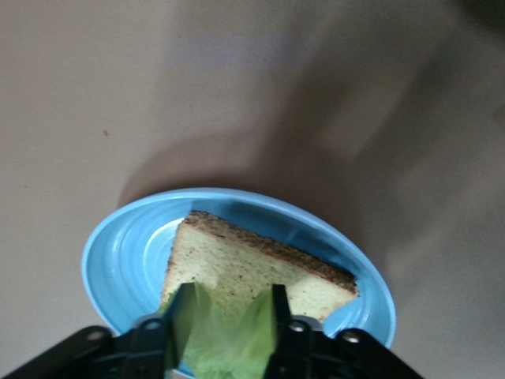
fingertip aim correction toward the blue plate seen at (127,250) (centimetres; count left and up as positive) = 7.1, 1.7
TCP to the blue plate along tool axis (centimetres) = 3.5
